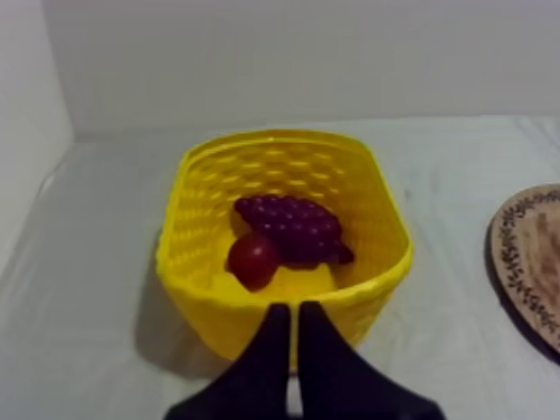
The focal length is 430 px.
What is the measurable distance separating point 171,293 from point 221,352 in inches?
3.13

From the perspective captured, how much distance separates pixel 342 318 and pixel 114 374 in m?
0.218

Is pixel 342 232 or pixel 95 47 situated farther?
pixel 95 47

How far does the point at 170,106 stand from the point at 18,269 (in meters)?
0.358

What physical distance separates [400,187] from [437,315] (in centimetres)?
21.0

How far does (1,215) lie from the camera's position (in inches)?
18.90

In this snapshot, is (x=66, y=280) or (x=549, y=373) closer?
(x=549, y=373)

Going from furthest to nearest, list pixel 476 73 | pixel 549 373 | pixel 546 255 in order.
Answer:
pixel 476 73 → pixel 546 255 → pixel 549 373

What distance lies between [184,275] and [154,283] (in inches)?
3.60

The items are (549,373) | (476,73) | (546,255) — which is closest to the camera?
(549,373)

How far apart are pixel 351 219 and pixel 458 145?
291 mm

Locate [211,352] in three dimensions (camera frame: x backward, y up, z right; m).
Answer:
(-0.372, -0.128, -0.062)

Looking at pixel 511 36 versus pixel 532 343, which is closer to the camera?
pixel 532 343

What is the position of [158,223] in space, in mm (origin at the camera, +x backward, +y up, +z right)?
(-520, -17, -150)

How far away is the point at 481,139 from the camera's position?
0.639 meters

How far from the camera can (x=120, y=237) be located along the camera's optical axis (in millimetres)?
505

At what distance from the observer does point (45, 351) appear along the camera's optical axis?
1.234 ft

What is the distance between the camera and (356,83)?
670 mm

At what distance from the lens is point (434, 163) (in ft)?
1.936

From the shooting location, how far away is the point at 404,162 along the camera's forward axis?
0.595 m

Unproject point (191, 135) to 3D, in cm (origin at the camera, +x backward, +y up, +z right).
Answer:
(-68.7, 12.1, -14.3)

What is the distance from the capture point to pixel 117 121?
0.692 metres

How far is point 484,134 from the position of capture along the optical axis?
0.650 metres
